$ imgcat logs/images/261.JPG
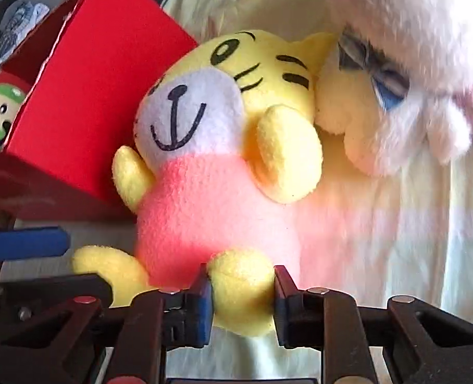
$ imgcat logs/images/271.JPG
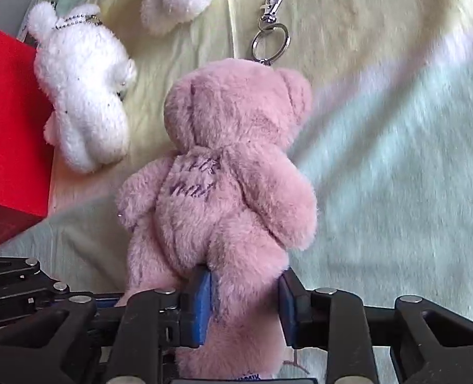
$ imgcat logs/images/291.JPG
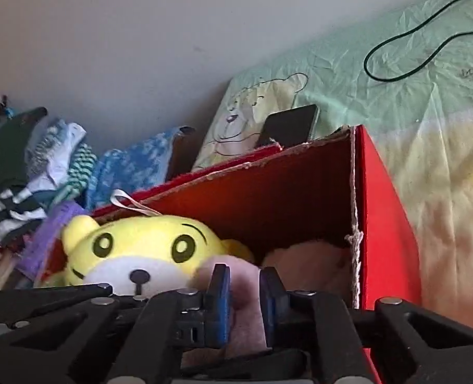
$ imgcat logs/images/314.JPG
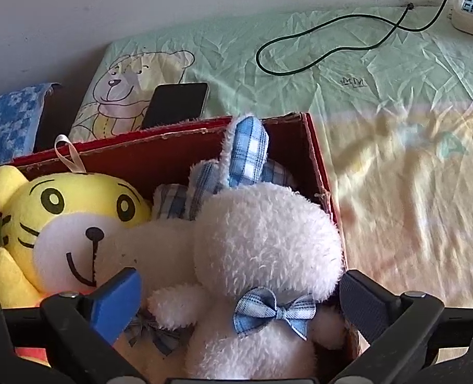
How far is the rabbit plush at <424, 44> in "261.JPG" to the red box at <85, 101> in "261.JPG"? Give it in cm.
23.5 cm or so.
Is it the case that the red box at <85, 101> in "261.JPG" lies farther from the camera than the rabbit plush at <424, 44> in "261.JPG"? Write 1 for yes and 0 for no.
1
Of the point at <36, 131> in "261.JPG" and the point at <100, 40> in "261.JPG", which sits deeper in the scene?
The point at <100, 40> in "261.JPG".
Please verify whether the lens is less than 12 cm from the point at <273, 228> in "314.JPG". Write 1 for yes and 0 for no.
0
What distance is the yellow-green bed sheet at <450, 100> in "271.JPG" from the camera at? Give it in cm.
It's roughly 15.0 cm from the lens.
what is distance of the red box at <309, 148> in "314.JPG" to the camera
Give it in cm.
23.9 cm.
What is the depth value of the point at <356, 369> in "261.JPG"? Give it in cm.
The point at <356, 369> in "261.JPG" sits about 6.1 cm away.
